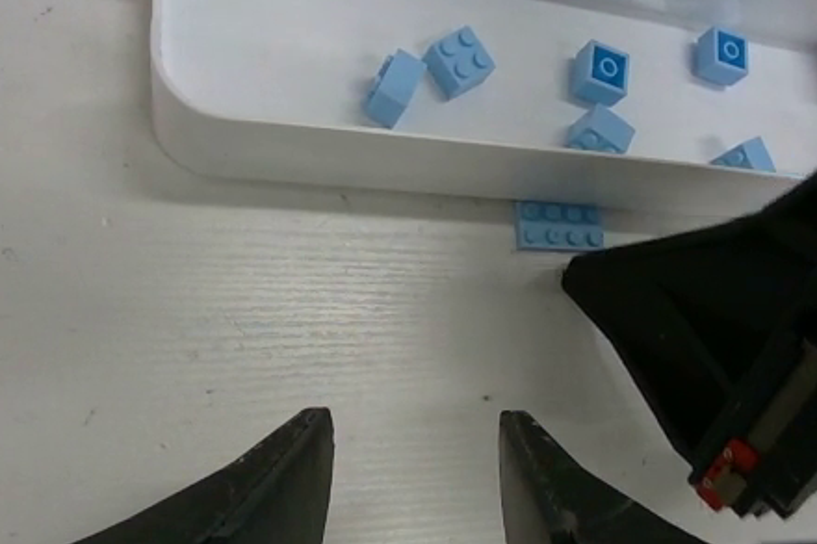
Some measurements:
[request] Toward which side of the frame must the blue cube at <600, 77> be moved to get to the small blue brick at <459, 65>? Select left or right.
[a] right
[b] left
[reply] b
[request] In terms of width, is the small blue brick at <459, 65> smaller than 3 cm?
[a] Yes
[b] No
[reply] a
